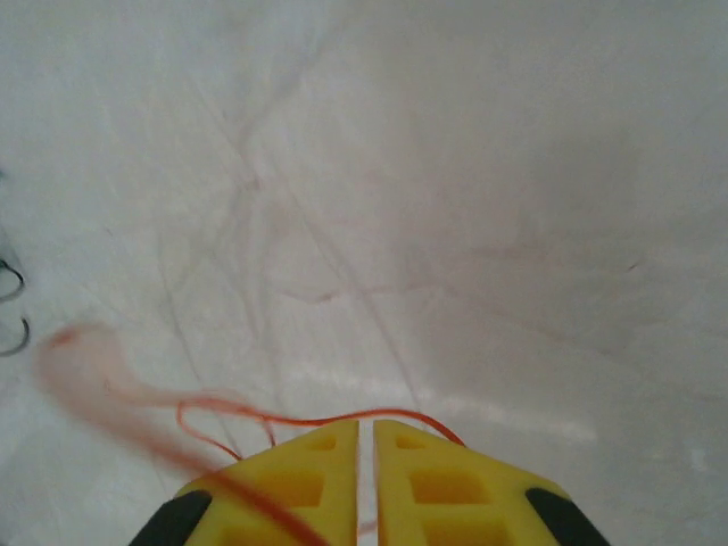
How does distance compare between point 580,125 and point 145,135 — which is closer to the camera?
point 580,125

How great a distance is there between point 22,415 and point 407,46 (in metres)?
0.33

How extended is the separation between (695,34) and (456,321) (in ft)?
0.34

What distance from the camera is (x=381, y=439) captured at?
79 millimetres

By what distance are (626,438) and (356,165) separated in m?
0.13

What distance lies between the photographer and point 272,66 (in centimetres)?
16.8

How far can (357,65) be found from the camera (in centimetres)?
15.4

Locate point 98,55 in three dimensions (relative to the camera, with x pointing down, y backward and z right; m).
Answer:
(-0.101, -0.204, -0.120)

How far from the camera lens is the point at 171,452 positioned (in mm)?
238

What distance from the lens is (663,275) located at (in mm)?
129

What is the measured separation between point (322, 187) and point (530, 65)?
8.0 centimetres

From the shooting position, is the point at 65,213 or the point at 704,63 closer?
the point at 704,63

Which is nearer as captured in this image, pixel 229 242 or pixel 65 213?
pixel 229 242

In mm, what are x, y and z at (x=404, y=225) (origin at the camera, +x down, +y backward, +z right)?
(-17, -159, 16)

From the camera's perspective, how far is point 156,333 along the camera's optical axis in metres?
0.22

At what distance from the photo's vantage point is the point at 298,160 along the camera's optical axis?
17.1cm

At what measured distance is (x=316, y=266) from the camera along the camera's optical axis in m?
0.18

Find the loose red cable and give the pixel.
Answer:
[341,418]
